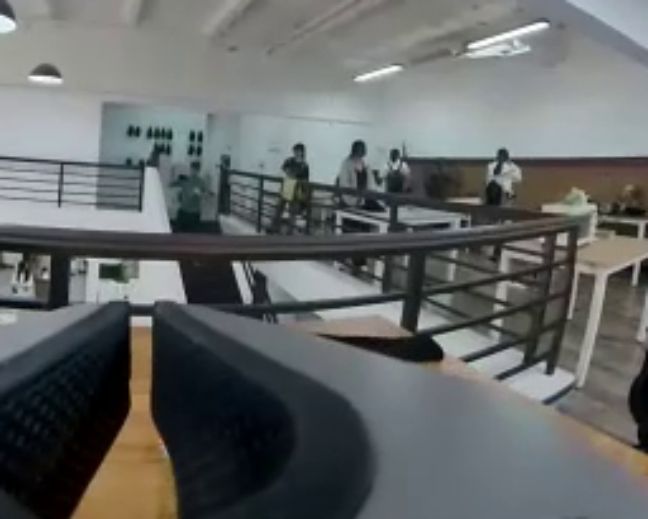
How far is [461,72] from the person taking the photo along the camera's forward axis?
565.9 centimetres

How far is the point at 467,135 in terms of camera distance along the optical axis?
5.920 meters

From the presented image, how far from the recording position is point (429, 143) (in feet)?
20.756

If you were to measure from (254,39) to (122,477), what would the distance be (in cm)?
590.1

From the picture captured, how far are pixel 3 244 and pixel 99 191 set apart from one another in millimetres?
5454

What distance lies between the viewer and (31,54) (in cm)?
373.4

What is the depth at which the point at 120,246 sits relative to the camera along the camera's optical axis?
1015 millimetres

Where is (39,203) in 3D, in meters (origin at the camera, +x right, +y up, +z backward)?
(-4.413, 0.629, -4.960)

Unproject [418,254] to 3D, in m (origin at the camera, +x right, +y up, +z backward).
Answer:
(0.353, 0.012, -1.572)

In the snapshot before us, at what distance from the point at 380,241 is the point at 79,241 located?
1.023 m

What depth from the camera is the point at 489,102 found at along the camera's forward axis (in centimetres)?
554.6

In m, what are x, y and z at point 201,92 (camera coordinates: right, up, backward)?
(-1.688, 2.420, -5.110)

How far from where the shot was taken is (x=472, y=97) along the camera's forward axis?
568.4cm

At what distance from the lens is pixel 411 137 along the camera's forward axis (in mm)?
6492

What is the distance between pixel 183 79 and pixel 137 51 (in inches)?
32.41

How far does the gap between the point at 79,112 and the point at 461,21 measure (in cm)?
589.7

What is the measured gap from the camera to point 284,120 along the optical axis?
226.02 inches

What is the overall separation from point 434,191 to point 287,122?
2563mm
